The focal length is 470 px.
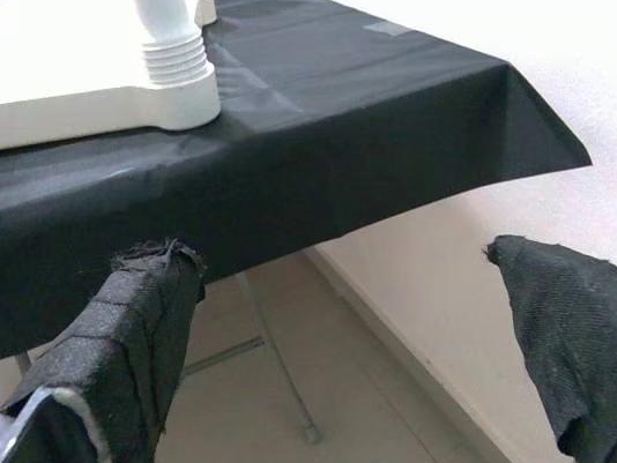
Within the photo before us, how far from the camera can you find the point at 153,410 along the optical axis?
3.05 inches

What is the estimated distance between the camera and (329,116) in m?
0.34

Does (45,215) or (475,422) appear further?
(475,422)

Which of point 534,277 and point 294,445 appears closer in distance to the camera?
point 534,277

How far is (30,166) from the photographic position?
0.32 meters

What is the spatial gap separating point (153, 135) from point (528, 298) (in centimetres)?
30.7

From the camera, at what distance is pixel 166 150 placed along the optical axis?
32.0 centimetres

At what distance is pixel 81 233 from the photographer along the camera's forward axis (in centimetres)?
29.5

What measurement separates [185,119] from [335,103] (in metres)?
0.11

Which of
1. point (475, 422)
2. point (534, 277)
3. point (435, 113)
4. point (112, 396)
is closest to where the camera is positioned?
point (112, 396)

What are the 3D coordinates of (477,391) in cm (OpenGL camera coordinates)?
(28.8, -27.3, -79.3)

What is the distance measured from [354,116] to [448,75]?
0.10 metres

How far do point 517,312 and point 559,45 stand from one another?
0.41 meters

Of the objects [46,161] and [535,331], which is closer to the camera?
[535,331]

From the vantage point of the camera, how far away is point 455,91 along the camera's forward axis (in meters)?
0.37

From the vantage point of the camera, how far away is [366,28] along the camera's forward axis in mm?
531

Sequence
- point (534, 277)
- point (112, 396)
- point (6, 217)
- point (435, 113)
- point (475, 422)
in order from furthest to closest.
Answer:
point (475, 422)
point (435, 113)
point (6, 217)
point (534, 277)
point (112, 396)

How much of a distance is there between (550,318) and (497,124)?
13.56 inches

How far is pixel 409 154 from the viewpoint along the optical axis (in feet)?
1.22

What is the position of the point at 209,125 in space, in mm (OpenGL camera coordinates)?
(-73, 79, -346)

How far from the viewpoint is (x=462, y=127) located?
14.99 inches

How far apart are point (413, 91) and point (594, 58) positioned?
0.17 metres

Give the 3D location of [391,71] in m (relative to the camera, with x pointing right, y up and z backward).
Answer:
(0.073, 0.142, -0.406)
